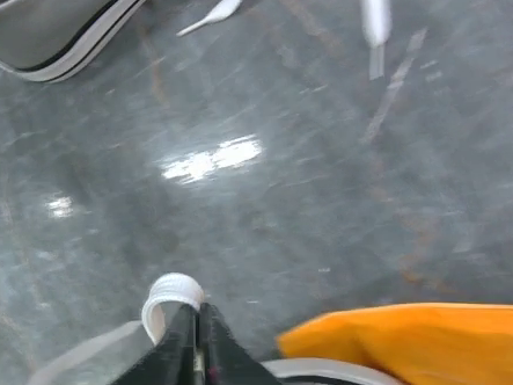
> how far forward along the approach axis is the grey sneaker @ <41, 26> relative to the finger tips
16.1 cm
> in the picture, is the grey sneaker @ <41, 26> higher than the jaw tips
yes
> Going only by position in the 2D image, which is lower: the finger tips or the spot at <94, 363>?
the spot at <94, 363>
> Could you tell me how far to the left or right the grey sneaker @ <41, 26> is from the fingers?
8.2 cm left
